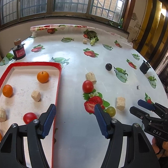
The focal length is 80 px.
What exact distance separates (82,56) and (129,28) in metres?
1.36

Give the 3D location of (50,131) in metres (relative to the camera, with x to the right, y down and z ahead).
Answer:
(-0.069, 0.102, 0.140)

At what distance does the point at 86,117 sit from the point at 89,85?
0.08 meters

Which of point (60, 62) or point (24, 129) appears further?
point (60, 62)

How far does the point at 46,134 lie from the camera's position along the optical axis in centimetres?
6.4

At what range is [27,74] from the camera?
215mm

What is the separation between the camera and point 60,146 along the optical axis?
0.12 metres

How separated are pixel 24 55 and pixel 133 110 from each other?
0.45 meters

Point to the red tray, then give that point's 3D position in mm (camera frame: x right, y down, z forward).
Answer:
(58, 82), at (-63, -3, 189)

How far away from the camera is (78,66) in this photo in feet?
0.95

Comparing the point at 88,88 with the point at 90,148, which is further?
the point at 88,88

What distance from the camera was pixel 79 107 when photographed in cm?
19.3

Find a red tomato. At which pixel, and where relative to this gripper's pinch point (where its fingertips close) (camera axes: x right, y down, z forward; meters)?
(30, 118), offset (-0.091, 0.033, -0.007)

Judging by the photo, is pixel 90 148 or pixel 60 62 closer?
pixel 90 148

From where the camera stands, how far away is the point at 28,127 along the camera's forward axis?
2.24 inches

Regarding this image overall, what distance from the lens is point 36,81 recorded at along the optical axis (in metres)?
0.21

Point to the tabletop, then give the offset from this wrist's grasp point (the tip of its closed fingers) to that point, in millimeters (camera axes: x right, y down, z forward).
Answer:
(76,129), offset (1, 65, 28)

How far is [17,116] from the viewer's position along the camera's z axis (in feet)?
0.43

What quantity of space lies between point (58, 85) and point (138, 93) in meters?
0.30

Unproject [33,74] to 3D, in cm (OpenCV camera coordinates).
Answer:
(-16.5, -3.3, 22.2)
